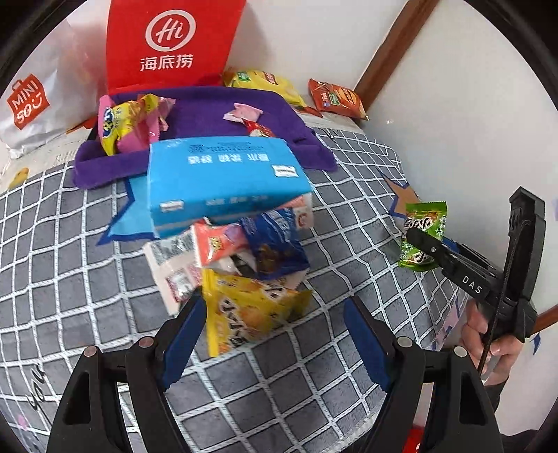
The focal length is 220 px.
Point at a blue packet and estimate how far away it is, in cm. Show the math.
Pixel: (272, 235)
Opposite edges: (265, 212), (284, 275)
Size in the image = √((284 − 265)² + (275 − 212)²) = 66 px
Real size ≈ 5.8 cm
Depth = focal length × real size ÷ size in the image = 220 × 5.8 ÷ 66 = 19.3 cm
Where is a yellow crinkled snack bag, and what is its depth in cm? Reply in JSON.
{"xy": [241, 79], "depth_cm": 34.1}
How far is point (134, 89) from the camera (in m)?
0.248
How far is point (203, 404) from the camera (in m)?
0.130
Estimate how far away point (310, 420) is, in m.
0.148
